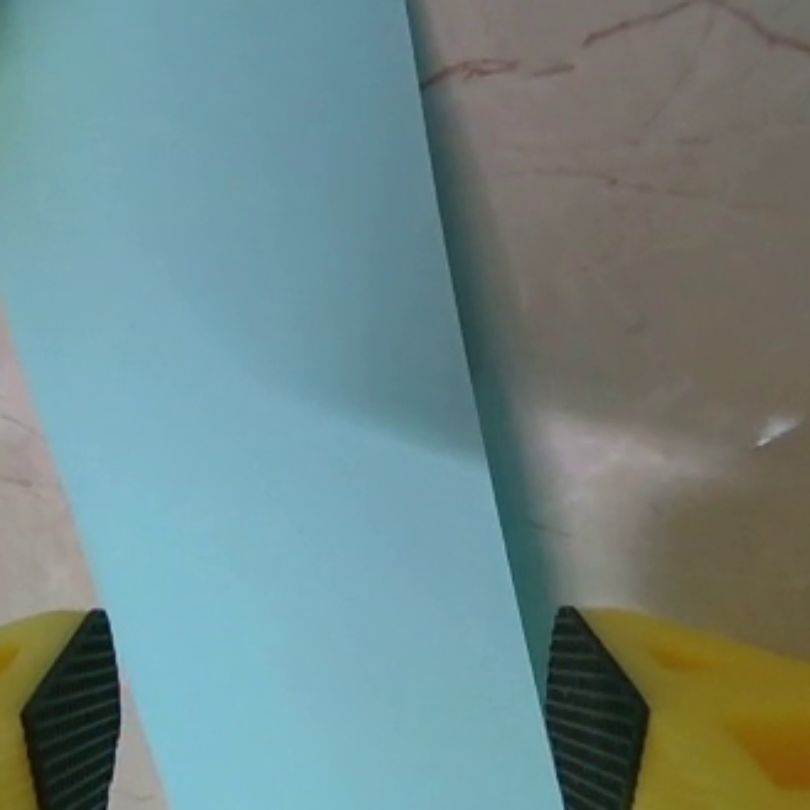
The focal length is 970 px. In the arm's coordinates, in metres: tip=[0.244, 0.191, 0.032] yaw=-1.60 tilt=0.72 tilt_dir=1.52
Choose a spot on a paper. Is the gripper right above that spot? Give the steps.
Paper: at (183, 99)
Where the gripper would land: (475, 531)
Error right in the image ≈ -0.042 m
Error up in the image ≈ 0.044 m
Image right, in the arm's axes = (cos(yaw), sin(yaw)) = (cos(-1.60), sin(-1.60)) = (-0.029, -1.000)
Image up, in the arm's axes = (-sin(yaw), cos(yaw)) = (1.000, -0.029)
Move = error right · image right + error up · image up = -0.042 · (-0.029, -1.000) + 0.044 · (1.000, -0.029) = (0.045, 0.041) m
Target = tip + move = (0.244, 0.191) + (0.045, 0.041) = (0.289, 0.232) m
Distance to move = √(0.045² + 0.041²) = 0.061 m
Lined up (within 0.02 m)? 0.061 ≥ 0.02, so no
